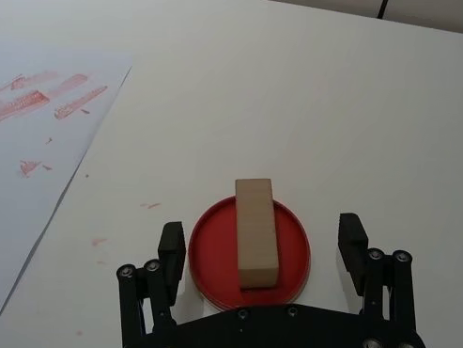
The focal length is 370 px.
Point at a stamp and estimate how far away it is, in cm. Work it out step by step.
Position in the image: (254, 219)
Edges: (255, 179), (259, 288)
Size in the image = sqrt((259 - 255)^2 + (288 - 179)^2) = 109 px
True size ≈ 5.2 cm
Depth = focal length * true size / size in the image = 370 * 5.2 / 109 = 17.7 cm
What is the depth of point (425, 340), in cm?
17.7
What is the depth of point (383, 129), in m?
0.256
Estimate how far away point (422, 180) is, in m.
0.233
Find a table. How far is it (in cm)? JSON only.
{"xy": [440, 116], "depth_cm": 26.2}
